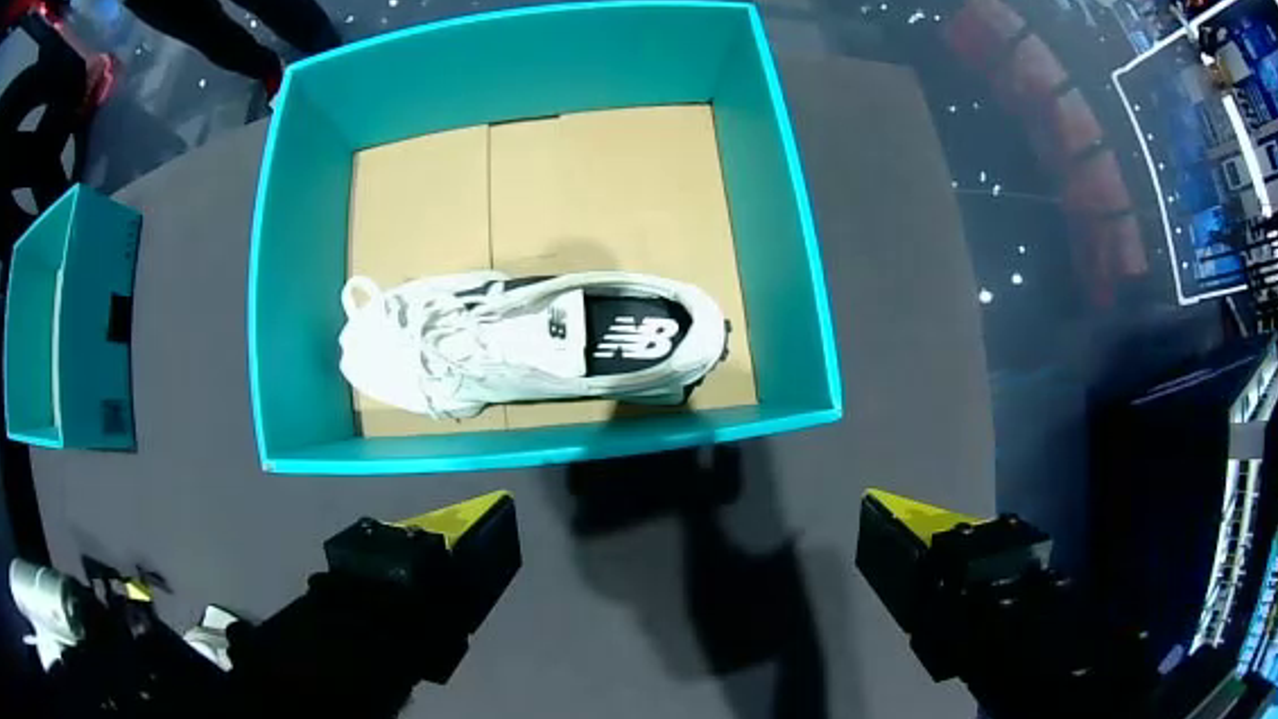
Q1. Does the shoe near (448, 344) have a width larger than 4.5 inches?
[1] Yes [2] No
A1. 2

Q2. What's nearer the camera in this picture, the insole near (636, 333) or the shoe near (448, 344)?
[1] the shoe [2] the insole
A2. 1

